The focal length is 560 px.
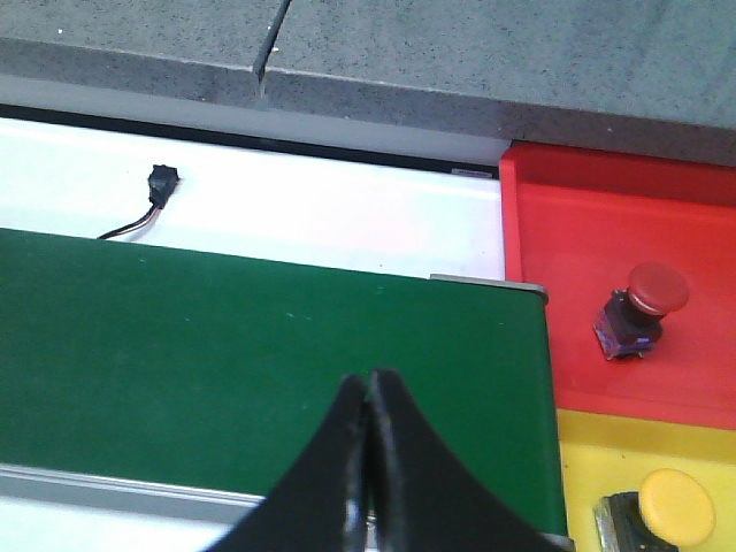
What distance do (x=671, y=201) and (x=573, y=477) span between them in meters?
0.287

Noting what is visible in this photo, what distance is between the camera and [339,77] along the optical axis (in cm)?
45.9

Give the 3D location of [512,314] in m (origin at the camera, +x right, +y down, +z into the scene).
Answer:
(0.095, 0.033, 0.363)

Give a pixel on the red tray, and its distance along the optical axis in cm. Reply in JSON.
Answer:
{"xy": [621, 253], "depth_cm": 48.7}

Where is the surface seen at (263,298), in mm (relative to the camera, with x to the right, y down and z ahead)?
(-64, 23, 358)

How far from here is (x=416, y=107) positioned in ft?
1.541

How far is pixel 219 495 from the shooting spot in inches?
11.45

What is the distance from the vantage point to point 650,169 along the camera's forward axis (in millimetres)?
499

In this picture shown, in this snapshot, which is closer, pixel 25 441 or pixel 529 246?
pixel 25 441

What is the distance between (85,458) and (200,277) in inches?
4.77

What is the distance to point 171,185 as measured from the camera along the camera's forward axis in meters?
0.498

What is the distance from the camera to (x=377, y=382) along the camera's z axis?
0.349 ft

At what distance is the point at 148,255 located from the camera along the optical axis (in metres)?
0.372

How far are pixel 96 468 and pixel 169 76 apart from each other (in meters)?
0.317

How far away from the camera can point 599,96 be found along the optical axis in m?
0.465

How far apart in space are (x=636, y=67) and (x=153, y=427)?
472 mm

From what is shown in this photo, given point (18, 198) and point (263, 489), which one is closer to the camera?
point (263, 489)

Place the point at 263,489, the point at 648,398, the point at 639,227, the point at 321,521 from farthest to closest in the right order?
the point at 639,227 > the point at 648,398 > the point at 263,489 > the point at 321,521

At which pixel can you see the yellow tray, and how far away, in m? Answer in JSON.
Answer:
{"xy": [587, 460], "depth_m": 0.378}
